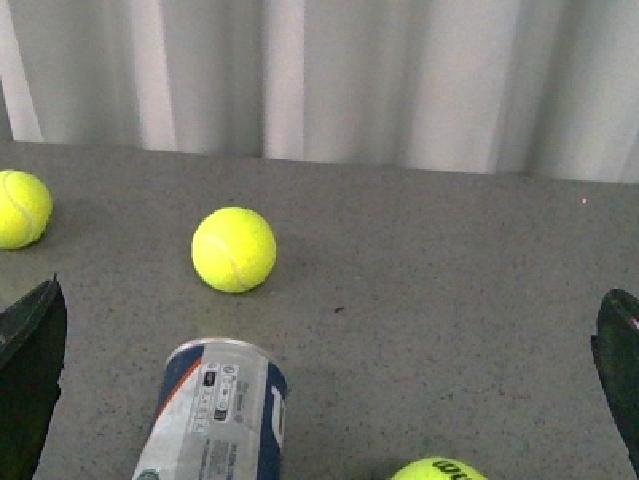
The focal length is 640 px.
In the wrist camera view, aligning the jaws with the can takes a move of 1 inch to the left and 8 inches down.
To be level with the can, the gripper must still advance 5 inches.
